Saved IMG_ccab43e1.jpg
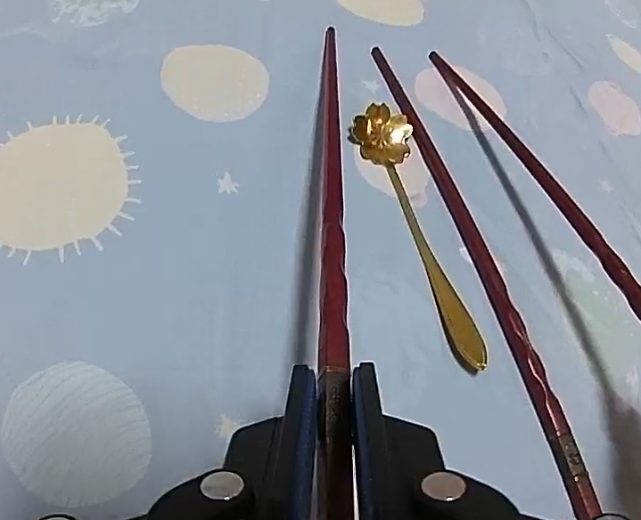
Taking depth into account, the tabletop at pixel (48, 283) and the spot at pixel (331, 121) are 0.13 m apart.
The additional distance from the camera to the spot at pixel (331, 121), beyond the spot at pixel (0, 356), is 0.08 m.
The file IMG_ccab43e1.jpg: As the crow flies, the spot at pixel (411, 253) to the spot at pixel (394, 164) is 0.04 m.
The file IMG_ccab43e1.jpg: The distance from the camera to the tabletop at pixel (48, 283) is 0.17 m.
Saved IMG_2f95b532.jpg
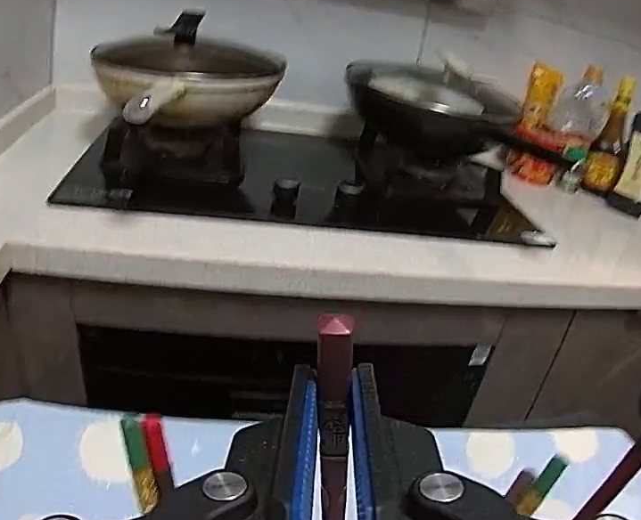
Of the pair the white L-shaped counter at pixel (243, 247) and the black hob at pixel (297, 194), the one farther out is the black hob.
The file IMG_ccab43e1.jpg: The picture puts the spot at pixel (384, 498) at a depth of 0.08 m.
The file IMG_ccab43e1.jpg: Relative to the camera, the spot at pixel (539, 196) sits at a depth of 0.24 m.
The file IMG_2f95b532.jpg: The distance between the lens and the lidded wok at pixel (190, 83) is 0.72 m.
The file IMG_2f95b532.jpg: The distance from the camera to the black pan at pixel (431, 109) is 0.80 m.
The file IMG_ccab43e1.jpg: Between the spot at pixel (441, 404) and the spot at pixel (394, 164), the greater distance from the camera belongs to the spot at pixel (394, 164).
